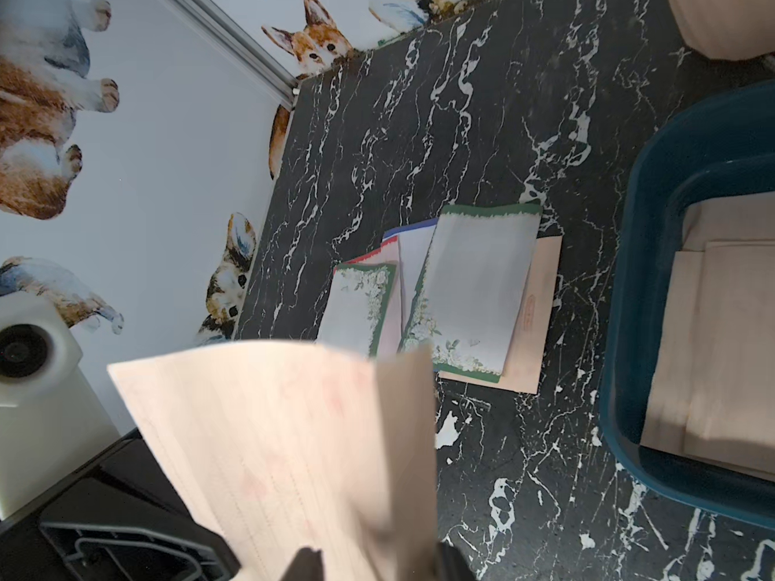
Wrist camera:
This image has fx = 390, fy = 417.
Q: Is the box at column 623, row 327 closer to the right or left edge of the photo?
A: Right.
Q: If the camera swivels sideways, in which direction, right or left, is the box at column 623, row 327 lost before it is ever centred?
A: Left.
